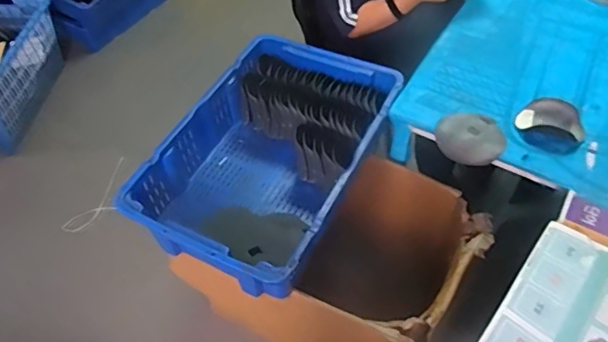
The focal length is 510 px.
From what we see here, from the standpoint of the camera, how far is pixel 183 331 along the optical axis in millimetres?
1945

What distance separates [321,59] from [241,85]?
23.1 cm

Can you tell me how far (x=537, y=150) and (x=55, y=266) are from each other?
1.885 metres

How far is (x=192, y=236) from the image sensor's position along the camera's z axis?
3.381ft

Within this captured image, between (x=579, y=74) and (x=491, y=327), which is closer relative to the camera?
(x=491, y=327)

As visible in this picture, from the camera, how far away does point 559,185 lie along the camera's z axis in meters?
1.153

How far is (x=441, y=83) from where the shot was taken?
4.378ft

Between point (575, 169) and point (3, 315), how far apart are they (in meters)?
2.092

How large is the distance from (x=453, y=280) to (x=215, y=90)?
0.742 meters

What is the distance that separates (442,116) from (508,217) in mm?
835

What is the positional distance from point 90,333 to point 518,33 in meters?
1.911

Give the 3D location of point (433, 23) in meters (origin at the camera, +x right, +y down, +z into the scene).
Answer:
(0.388, -0.448, 1.590)

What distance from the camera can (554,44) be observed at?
1448 millimetres

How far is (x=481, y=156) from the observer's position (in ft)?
3.923

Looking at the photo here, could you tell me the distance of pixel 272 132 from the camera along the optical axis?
138.2 centimetres

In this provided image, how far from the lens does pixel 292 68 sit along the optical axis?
1424 mm

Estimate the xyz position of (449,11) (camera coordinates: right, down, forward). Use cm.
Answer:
(43.1, -47.9, 157.0)

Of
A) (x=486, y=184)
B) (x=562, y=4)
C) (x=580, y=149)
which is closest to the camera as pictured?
(x=580, y=149)

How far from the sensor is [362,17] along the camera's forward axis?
158.3 cm

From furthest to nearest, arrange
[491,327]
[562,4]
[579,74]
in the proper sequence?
1. [562,4]
2. [579,74]
3. [491,327]

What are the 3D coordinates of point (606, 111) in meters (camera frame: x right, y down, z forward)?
(0.715, -0.142, 1.285)

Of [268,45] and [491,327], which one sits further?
[268,45]

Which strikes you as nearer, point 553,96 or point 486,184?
point 553,96
